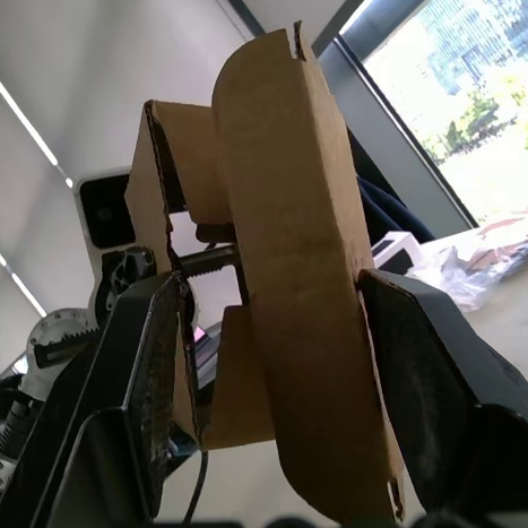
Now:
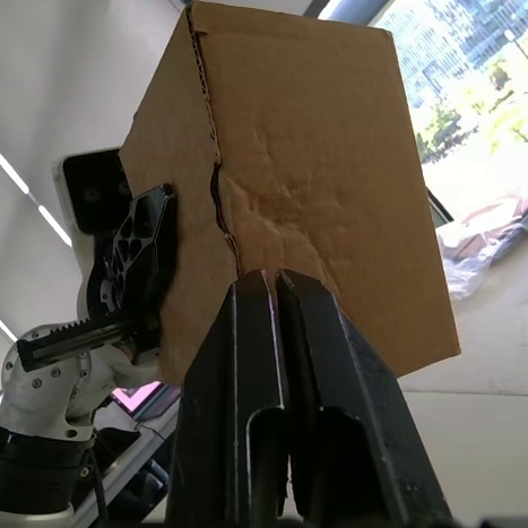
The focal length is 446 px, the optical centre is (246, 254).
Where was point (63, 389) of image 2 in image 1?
hidden
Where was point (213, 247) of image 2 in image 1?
moved
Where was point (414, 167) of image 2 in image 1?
moved
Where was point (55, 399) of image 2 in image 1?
hidden
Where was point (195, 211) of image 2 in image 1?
moved
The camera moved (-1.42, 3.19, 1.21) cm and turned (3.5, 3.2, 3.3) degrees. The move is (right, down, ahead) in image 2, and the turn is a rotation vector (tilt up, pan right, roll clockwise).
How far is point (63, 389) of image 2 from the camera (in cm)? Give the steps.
Match in image 1: hidden, so can't triangulate
Depth by eye ≈ 25.4 cm
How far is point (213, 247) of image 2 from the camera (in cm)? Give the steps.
Match in image 1: it moved, so can't triangulate
Depth by eye ≈ 11.9 cm
